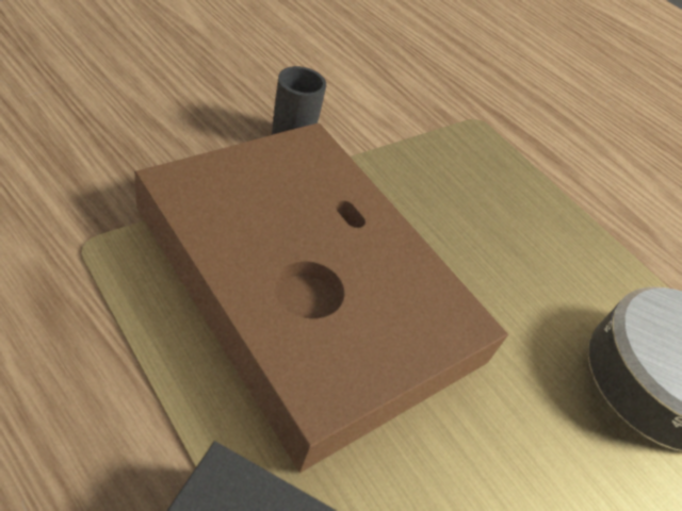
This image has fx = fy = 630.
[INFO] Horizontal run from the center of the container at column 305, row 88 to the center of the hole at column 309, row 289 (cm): 14.6
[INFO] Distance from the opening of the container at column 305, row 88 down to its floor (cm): 4.2
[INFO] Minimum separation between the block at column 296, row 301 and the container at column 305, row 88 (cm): 0.5
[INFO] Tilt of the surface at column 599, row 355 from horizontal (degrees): 90
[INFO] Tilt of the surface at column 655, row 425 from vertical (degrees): 0
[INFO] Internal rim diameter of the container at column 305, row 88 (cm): 2.5
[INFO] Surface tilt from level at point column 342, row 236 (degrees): 0
